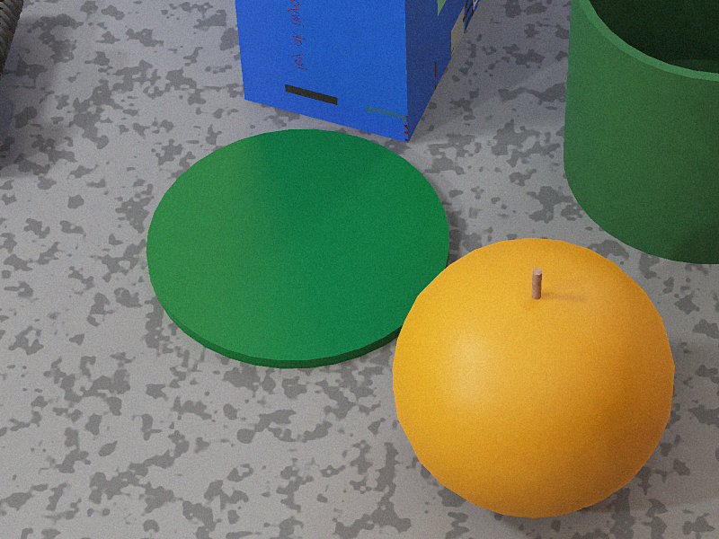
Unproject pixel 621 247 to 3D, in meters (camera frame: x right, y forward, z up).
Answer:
(0.080, 0.724, 0.007)

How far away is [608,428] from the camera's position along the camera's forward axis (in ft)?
2.02

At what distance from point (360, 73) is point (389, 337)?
0.09m

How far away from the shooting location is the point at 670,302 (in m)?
0.71

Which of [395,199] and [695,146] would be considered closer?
[695,146]

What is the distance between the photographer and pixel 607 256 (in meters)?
0.72

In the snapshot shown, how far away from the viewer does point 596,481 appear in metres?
0.63

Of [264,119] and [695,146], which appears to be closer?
[695,146]

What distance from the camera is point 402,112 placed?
2.439 feet

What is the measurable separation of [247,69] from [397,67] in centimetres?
5.5

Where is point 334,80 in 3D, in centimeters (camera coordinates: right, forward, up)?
(-0.8, 74.4, 5.9)

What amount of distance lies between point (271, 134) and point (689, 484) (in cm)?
18.0

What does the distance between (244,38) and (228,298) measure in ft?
0.29

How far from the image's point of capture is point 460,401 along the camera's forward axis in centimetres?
61.8

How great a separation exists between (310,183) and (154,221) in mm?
50

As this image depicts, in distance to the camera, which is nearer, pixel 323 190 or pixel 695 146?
pixel 695 146

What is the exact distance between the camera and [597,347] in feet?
2.02

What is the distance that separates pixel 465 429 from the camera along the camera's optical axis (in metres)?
0.62

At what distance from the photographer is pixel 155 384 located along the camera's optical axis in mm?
696

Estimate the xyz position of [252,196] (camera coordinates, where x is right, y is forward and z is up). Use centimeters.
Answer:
(-3.3, 73.6, 2.3)

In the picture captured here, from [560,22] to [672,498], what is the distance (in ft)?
0.63
